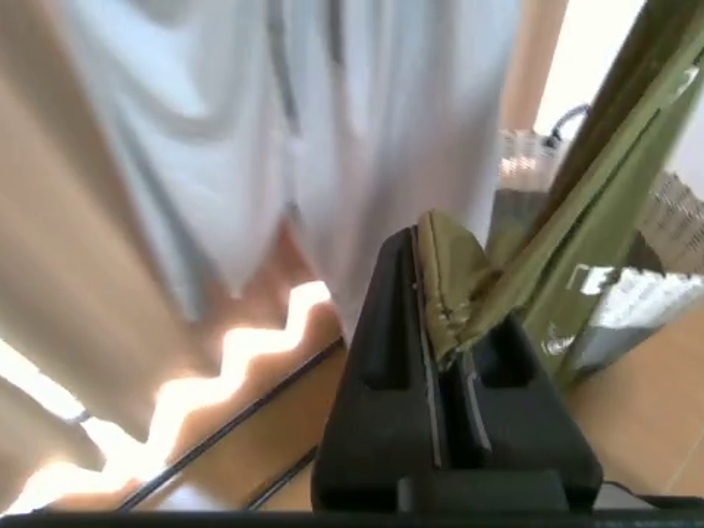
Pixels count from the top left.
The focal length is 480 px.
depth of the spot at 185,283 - 31.9 in.
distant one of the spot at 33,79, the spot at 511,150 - The spot at 511,150.
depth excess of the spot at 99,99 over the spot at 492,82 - 6.9 in.
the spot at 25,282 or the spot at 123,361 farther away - The spot at 123,361.
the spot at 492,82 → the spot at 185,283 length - 23.1 in.
